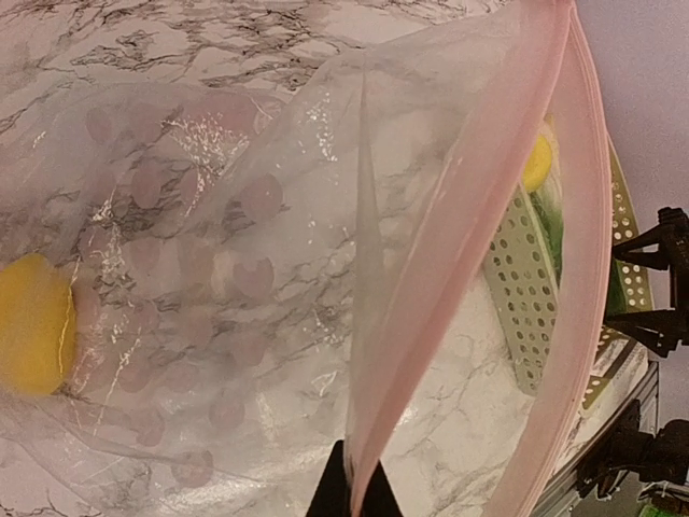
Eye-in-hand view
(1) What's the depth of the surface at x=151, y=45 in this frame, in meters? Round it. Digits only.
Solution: 0.22
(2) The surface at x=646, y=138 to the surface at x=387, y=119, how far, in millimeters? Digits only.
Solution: 488
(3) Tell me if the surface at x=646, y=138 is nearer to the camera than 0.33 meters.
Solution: No.
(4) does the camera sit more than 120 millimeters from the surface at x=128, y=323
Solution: Yes.
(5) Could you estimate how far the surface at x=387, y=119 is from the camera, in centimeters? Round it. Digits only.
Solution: 30
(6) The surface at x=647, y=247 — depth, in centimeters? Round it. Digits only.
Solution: 33
